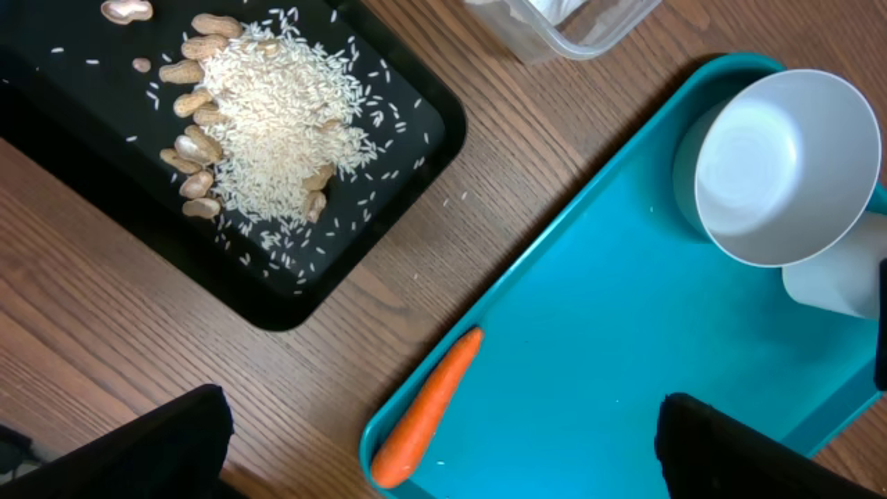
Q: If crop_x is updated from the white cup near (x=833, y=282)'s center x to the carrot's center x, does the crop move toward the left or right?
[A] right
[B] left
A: [B]
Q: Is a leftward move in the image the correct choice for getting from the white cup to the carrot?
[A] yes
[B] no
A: [A]
